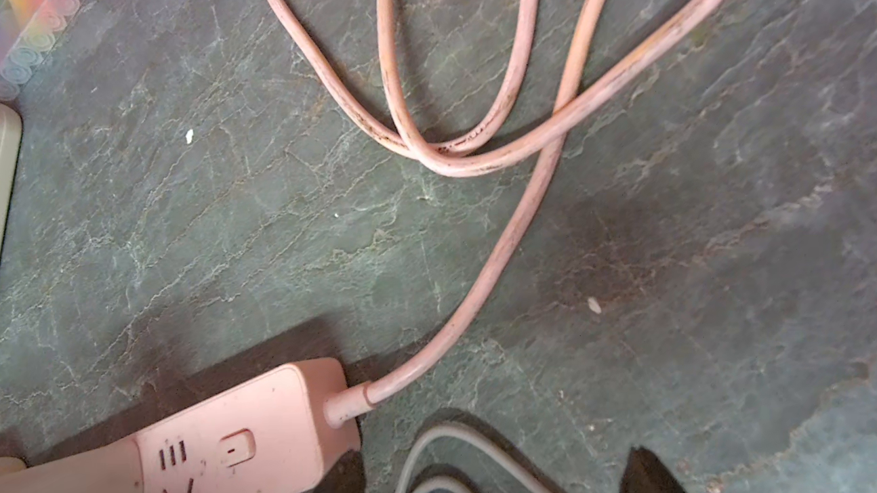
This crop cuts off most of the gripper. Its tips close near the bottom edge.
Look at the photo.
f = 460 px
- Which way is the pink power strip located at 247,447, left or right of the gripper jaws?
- left
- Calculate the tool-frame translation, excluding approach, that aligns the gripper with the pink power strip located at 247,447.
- left 3.8 inches, down 2.6 inches
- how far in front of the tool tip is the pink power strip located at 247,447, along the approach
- approximately 2.3 inches
